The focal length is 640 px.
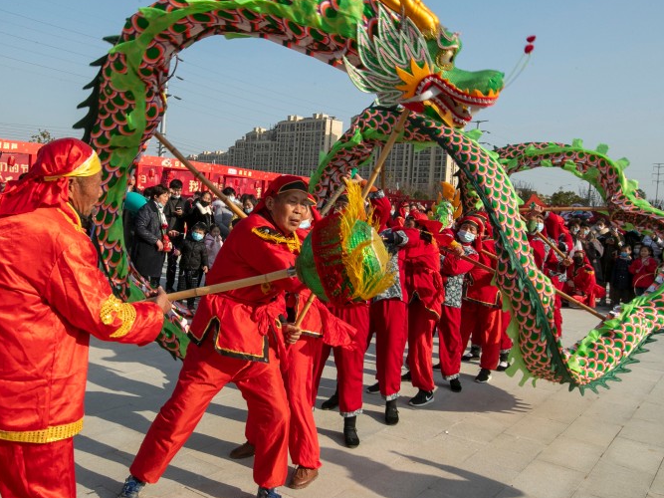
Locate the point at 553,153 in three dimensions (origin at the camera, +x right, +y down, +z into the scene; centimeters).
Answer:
(230, -100, 696)

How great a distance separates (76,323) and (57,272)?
0.17m

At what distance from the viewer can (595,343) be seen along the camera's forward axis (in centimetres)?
477

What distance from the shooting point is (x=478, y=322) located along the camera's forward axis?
611 centimetres

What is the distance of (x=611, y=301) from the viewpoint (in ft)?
43.9

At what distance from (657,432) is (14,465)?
180 inches

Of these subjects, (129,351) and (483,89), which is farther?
(129,351)

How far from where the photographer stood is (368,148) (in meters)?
5.67

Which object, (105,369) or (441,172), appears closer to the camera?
(105,369)

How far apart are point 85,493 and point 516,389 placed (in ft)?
13.2

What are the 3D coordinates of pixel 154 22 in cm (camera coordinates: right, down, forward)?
(-112, -143, 392)

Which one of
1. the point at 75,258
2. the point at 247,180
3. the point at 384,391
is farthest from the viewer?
the point at 247,180

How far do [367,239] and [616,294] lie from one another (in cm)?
1135

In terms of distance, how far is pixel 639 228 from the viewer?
21.1ft

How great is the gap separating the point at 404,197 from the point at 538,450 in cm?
545

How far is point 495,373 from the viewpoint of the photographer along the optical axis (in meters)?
6.56

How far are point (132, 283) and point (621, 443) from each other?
3.59m

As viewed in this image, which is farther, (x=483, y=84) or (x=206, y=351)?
(x=483, y=84)

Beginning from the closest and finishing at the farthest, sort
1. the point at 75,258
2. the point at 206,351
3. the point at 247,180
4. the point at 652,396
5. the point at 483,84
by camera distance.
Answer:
the point at 75,258
the point at 206,351
the point at 483,84
the point at 652,396
the point at 247,180

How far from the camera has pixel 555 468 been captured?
4.11 m

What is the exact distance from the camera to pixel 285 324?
3395 mm

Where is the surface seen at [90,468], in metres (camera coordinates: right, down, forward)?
(-1.29, 1.17, 3.38)

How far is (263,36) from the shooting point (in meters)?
4.00
